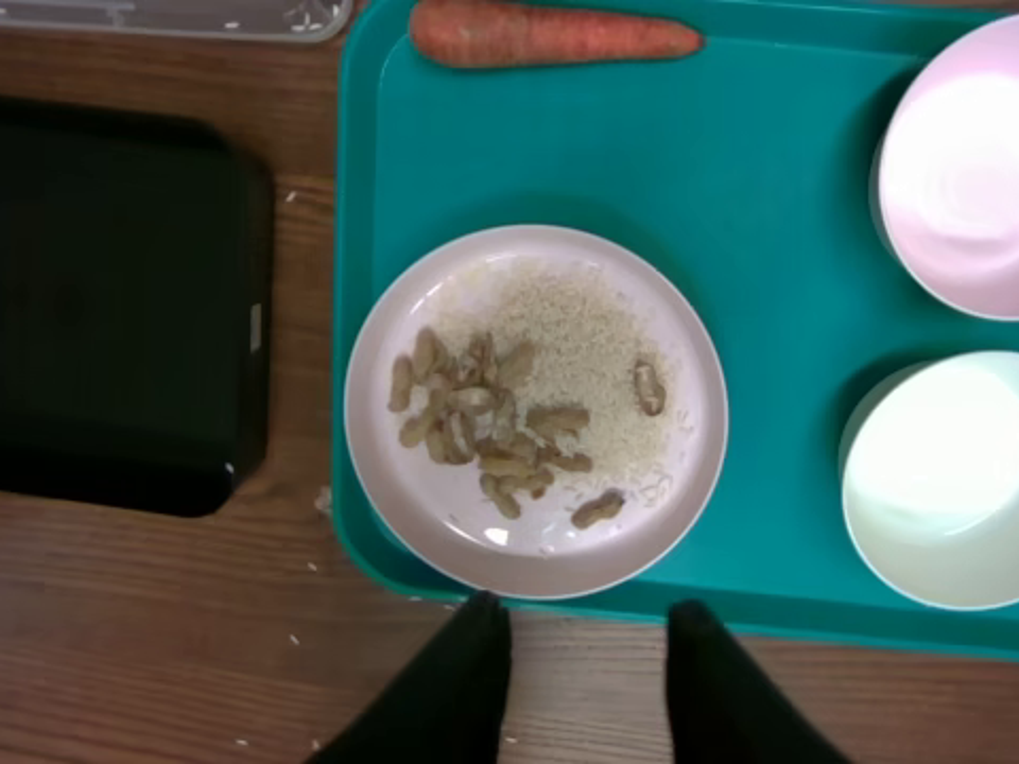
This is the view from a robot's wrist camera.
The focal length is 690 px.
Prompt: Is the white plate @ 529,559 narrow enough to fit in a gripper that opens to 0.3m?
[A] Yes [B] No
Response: [A]

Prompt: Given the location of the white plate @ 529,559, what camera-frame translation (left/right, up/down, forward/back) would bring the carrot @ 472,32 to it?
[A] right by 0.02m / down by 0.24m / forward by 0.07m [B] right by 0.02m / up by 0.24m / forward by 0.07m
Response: [A]

